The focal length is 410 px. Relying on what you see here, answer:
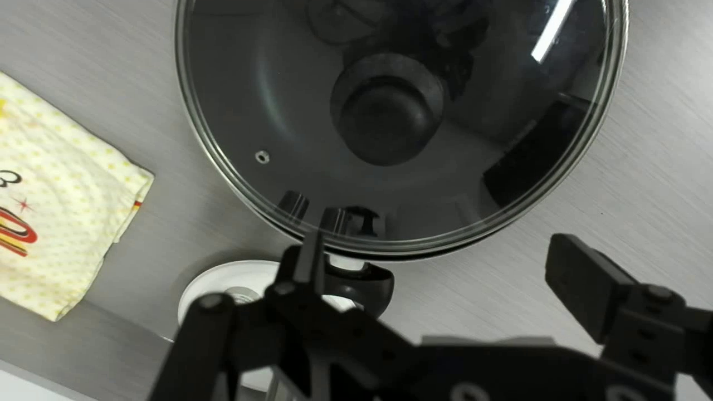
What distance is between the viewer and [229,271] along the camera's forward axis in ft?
1.53

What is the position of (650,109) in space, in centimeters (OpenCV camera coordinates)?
(24.9, -7.8, 34.7)

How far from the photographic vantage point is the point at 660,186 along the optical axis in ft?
1.26

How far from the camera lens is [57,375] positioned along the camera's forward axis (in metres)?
0.44

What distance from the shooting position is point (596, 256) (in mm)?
137

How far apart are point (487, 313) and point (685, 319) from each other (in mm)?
395

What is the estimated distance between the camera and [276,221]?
0.32 metres

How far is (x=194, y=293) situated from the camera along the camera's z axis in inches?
19.05

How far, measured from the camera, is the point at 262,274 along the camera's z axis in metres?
0.47

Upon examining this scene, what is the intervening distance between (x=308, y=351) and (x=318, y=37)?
29.9 cm

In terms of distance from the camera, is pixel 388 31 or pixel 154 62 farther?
pixel 154 62

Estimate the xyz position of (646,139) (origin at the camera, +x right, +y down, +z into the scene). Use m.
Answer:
(0.256, -0.055, 0.361)

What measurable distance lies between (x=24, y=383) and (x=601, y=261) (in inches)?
21.76

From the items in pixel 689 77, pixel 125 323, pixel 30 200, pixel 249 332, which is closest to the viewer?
pixel 249 332

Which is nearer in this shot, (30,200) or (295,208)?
(295,208)

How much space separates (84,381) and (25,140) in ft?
0.87

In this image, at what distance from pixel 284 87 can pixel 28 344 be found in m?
0.41

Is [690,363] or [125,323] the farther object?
[125,323]

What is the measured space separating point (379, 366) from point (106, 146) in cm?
42.7

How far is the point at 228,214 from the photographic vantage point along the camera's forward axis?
447 millimetres

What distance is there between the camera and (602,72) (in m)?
0.22

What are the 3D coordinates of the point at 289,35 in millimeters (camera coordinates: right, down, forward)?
(-56, -139, 342)

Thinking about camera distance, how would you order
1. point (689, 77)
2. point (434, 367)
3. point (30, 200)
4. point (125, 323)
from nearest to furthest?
point (434, 367) < point (689, 77) < point (30, 200) < point (125, 323)
